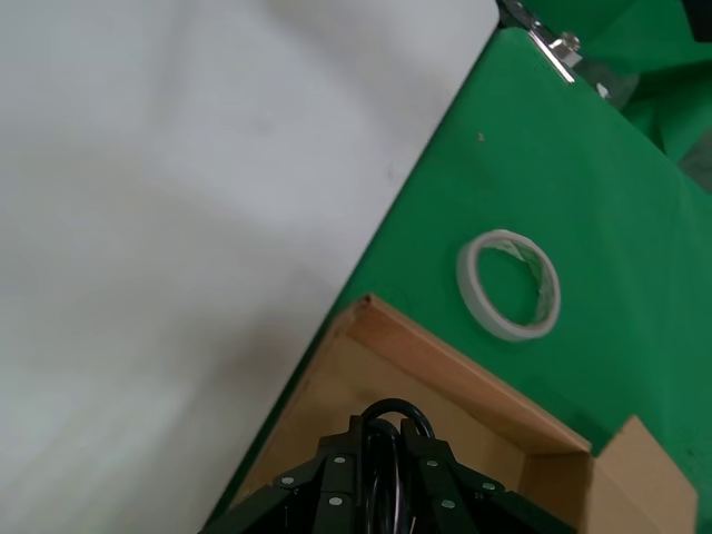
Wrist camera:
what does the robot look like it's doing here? It looks like it's picking up or placing a black looped item at the cardboard box.
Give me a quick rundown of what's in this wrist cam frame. A black gripper is at the bottom edge, over an open brown cardboard box. A roll of whitish tape lies on a green surface beside the box, and a big white surface fills the left side. There's a shiny metal clip or clamp at the top edge of the green area.
What's the z-distance of the surface at (322, 42) from the camera? 35.7cm
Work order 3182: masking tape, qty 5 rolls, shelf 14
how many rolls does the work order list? It lists 5 rolls.
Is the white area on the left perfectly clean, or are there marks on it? It has faint grey smudges and shadowy patches.
